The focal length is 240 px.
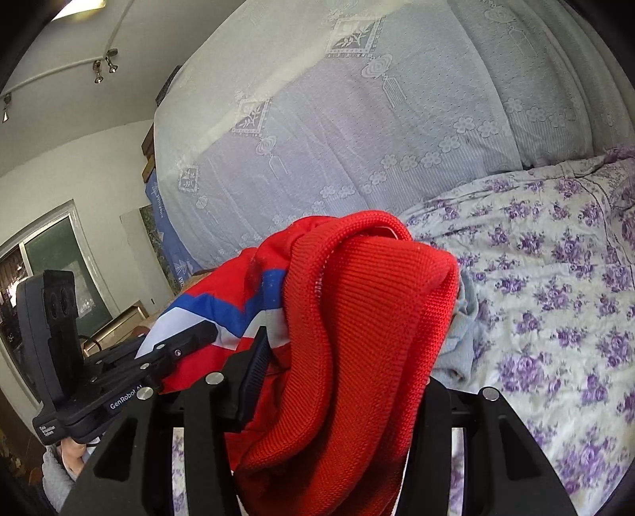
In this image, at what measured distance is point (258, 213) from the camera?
2.934 ft

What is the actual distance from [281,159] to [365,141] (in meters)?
0.29

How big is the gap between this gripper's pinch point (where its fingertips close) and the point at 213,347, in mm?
99

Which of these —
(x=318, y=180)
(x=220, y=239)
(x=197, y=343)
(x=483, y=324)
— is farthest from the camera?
(x=220, y=239)

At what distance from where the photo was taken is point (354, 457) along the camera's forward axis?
6.0 centimetres

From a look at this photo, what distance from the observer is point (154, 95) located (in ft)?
4.55

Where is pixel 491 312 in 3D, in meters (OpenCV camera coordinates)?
(0.276, 0.066, 0.318)

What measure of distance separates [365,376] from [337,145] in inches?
27.14

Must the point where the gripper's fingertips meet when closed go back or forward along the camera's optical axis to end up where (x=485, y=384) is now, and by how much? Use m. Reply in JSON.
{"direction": "forward", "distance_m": 0.091}

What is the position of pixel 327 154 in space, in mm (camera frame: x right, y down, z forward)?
(23, -342, 663)

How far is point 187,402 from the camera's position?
0.199 ft

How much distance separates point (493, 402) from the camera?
57 millimetres

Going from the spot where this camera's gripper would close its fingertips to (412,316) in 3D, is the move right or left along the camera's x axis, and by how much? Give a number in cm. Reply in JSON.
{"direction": "right", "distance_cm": 2.4}

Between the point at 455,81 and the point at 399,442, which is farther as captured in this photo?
the point at 455,81

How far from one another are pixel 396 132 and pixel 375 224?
57.0cm

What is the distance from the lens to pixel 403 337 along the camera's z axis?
0.203 feet

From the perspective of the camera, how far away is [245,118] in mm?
719

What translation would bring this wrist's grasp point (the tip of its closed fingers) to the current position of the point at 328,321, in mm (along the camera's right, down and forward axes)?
(2, -19, -47)

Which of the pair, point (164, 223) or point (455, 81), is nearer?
point (455, 81)

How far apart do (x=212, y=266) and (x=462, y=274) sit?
47.23 inches

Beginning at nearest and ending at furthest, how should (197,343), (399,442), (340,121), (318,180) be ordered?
(399,442), (197,343), (340,121), (318,180)

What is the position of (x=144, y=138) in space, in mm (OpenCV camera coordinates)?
(-1529, -1157, 1495)

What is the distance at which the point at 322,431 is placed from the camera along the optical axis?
7.4 centimetres

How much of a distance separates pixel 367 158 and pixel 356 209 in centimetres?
16.0

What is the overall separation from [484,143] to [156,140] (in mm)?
1531

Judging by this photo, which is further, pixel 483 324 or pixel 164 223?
pixel 164 223

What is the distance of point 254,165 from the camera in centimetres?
79.5
